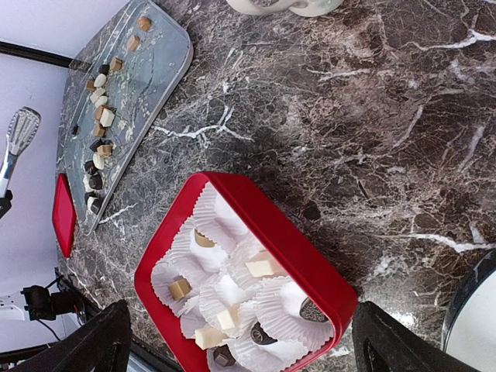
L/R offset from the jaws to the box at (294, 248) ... 1.6 inches to the right
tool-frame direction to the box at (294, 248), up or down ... down
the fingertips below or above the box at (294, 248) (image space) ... below
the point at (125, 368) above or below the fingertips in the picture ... below
